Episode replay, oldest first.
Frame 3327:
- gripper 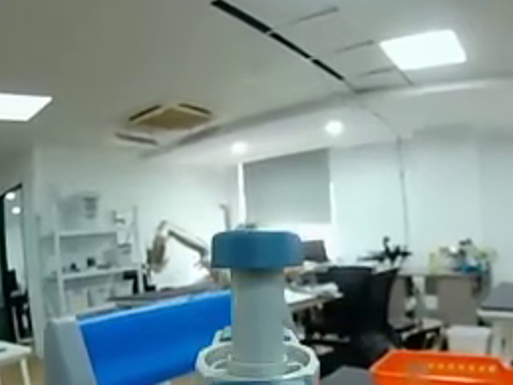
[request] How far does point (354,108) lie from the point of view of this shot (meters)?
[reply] 4.45 metres.
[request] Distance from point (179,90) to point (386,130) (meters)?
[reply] 2.74 metres.
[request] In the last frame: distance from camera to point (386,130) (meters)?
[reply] 5.30 metres.
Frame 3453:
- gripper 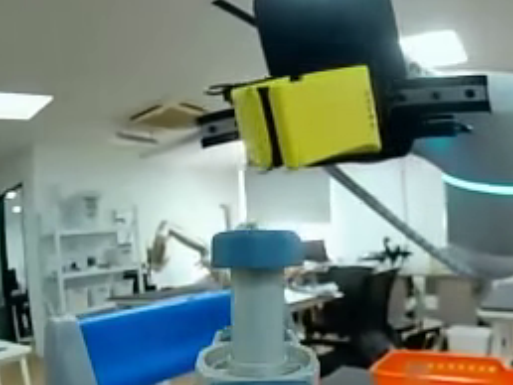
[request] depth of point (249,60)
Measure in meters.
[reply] 3.41 metres.
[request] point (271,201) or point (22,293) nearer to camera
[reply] Point (22,293).
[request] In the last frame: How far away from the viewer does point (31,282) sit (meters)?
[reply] 4.54 metres.
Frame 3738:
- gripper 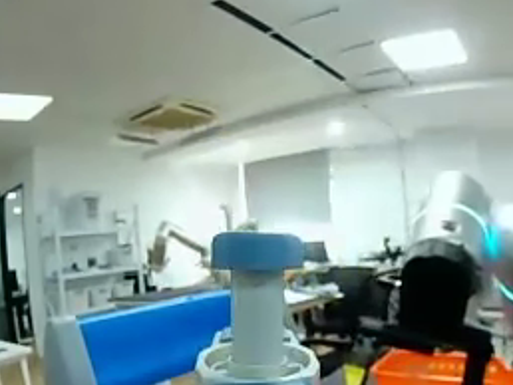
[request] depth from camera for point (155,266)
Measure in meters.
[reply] 3.20 metres.
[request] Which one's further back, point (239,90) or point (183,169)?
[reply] Point (183,169).
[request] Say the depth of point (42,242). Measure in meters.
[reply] 4.54 metres.
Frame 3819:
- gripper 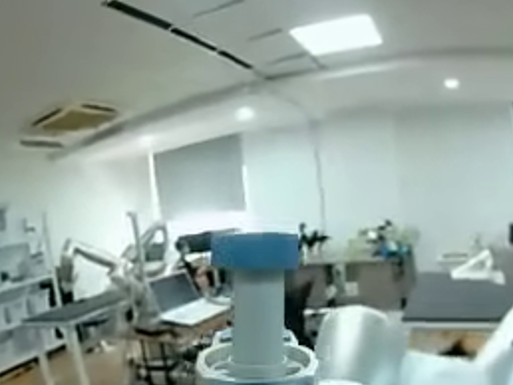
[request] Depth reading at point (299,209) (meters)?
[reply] 5.65 metres.
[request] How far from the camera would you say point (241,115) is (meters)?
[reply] 5.11 metres.
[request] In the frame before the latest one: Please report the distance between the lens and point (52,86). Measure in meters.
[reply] 3.29 metres.
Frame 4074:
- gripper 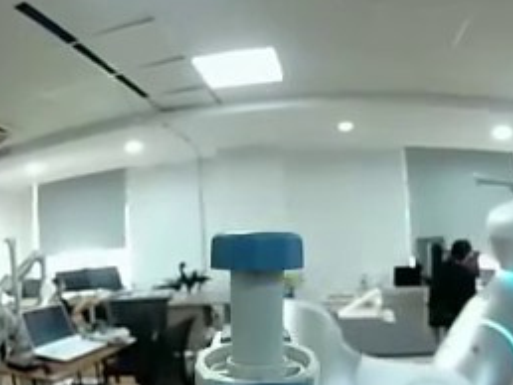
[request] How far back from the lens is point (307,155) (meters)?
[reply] 5.38 metres.
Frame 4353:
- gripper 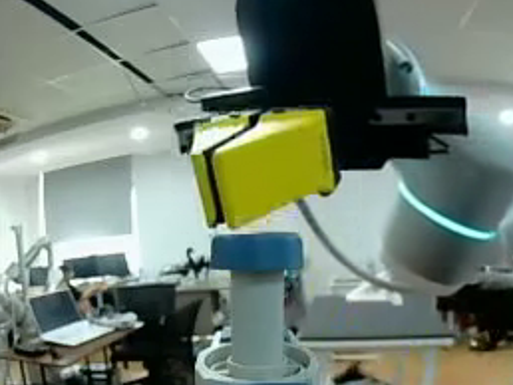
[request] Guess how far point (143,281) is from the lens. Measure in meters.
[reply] 5.10 metres.
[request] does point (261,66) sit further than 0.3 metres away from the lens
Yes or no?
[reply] No.
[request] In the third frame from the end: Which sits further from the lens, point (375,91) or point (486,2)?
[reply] Point (375,91).
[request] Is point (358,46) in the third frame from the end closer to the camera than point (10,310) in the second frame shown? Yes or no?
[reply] Yes.
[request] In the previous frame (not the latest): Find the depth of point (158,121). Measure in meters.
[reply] 4.01 metres.
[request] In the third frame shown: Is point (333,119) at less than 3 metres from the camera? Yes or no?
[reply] No.
